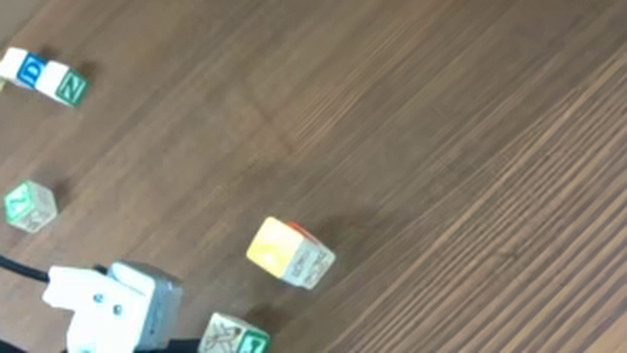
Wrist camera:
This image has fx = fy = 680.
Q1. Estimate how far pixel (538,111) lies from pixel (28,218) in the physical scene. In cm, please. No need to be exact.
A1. around 43 cm

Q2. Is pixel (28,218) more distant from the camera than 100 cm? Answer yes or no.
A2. no

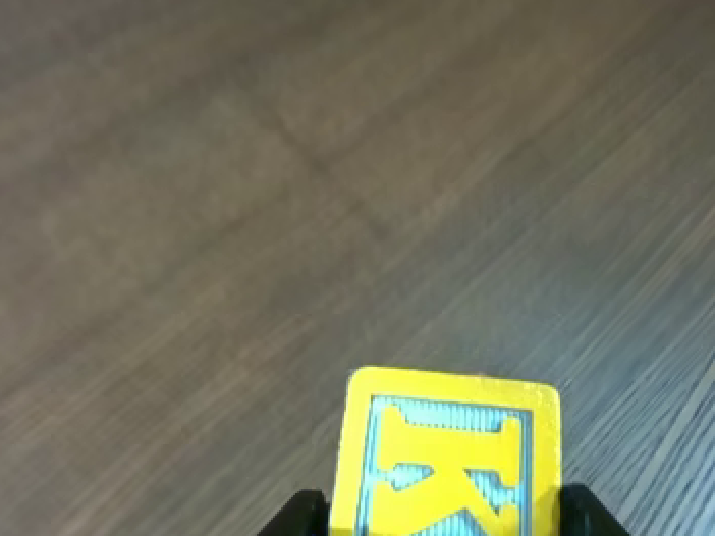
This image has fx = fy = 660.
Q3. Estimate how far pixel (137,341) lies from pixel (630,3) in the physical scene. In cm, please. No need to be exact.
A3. around 30 cm

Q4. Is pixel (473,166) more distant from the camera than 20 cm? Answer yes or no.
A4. yes

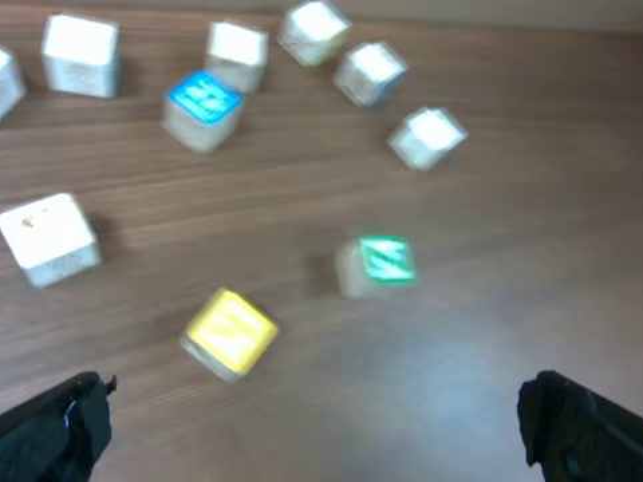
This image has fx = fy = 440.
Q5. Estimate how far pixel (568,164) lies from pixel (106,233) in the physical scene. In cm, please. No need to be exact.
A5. around 41 cm

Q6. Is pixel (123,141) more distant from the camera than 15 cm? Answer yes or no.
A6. yes

